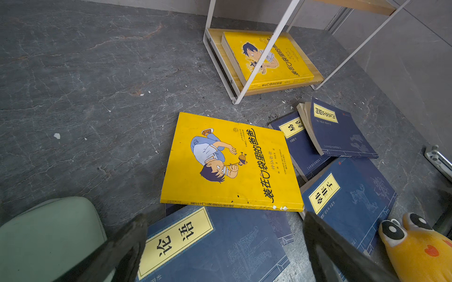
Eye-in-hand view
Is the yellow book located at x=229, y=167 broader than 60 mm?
yep
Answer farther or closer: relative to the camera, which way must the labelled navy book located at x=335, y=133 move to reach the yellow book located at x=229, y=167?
closer
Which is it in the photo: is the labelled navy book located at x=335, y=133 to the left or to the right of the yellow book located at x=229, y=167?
right
